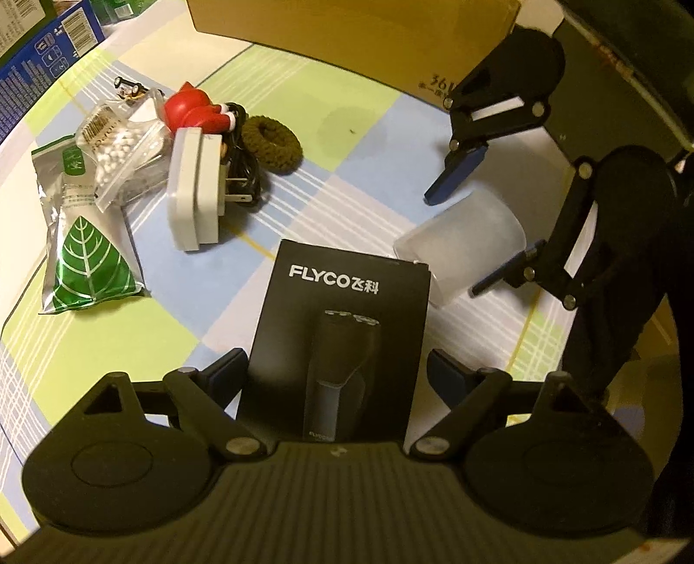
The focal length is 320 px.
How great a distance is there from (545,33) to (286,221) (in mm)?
202

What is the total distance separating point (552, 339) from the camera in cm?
20.0

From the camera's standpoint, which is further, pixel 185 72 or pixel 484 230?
pixel 185 72

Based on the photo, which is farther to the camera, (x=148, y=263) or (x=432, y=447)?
(x=148, y=263)

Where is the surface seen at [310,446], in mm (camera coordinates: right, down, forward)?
(-6, 36, 61)

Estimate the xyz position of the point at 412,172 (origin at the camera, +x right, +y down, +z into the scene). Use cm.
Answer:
(5.5, -7.7, 23.1)

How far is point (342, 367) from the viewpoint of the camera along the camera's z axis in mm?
135

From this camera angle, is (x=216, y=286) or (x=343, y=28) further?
(x=343, y=28)

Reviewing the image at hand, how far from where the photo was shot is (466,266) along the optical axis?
0.670 ft

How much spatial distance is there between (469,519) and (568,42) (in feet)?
0.639

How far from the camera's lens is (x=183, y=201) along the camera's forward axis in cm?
15.1

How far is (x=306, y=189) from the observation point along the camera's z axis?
221 mm

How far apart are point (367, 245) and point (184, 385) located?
0.493 feet

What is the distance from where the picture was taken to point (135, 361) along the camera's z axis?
0.177m

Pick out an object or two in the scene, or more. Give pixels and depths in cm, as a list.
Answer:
- bench [356,143]: 23.6 cm
- cup [464,242]: 20.8 cm
- charger [193,195]: 15.3 cm
- matte black rectangular cardboard box [342,339]: 13.9 cm
- cardboard carton [359,26]: 21.2 cm

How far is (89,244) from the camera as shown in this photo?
6.68 inches

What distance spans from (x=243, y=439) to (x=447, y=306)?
167 millimetres

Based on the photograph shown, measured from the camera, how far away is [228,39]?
28.2cm
